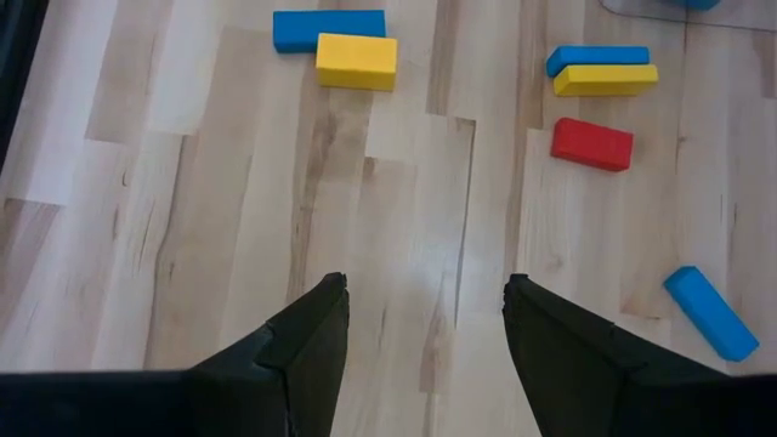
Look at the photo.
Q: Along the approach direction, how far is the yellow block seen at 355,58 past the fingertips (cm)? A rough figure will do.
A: Along where the gripper points, the separation between its tips and the yellow block seen at 355,58 is 23 centimetres.
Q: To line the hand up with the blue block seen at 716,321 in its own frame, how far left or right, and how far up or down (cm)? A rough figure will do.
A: To center the blue block seen at 716,321 on the tool axis, the gripper moves 24 centimetres to the right and 12 centimetres down.
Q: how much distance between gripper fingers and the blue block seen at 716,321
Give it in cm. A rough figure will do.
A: The distance from the fingertips to the blue block seen at 716,321 is 31 centimetres.
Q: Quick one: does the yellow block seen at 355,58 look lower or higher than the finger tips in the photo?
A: In the photo, the yellow block seen at 355,58 appears higher than the finger tips.
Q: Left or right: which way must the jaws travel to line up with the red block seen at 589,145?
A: To bring the tool in line with the red block seen at 589,145, nudge it right.
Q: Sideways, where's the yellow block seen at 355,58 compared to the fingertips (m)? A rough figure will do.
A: The lateral move that lines the hand up with the yellow block seen at 355,58 is 0.04 metres to the left.
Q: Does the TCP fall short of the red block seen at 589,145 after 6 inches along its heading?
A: Yes.
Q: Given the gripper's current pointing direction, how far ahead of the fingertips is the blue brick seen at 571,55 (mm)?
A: The remaining forward travel before the fingers are even with the blue brick seen at 571,55 is 245 millimetres.
